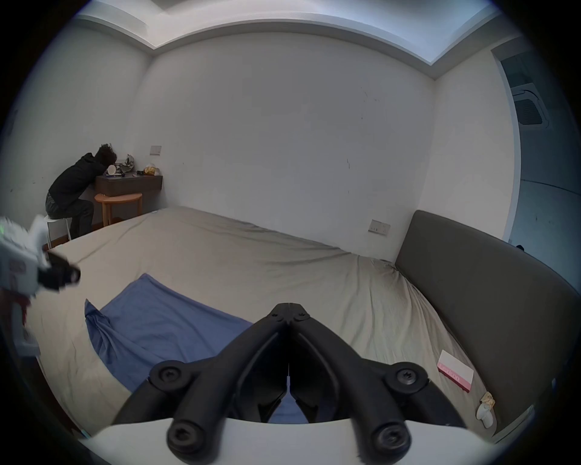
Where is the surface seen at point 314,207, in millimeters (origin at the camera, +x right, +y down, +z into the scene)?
(179, -190, 1269)

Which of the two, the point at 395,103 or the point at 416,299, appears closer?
the point at 416,299

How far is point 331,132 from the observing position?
1104 mm

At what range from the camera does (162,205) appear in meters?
1.402

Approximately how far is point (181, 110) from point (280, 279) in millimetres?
1702

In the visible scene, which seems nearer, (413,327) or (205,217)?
(413,327)

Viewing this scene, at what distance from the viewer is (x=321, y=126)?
1098 mm

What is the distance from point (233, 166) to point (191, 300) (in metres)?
1.072

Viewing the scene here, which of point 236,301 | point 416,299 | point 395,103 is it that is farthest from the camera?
point 395,103

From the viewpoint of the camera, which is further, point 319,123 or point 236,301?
point 319,123

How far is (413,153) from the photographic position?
1061 millimetres

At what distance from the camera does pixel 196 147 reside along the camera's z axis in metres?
1.215

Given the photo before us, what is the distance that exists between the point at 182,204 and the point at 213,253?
3.000 ft

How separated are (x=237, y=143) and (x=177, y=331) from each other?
128.0 cm

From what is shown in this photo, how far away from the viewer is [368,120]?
1.041 metres

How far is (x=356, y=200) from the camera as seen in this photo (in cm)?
122.3

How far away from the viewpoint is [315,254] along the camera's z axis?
3.630 ft

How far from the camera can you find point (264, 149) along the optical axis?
3.878 feet

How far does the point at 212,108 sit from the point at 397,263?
79.41 inches

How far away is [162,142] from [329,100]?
157.1 cm

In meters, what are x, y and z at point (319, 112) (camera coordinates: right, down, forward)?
(0.216, -0.893, 1.067)

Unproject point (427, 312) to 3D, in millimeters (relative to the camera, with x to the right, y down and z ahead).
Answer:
(722, 421, 654)

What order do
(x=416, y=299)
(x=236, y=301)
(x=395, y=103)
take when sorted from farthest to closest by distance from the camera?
(x=395, y=103) > (x=416, y=299) > (x=236, y=301)
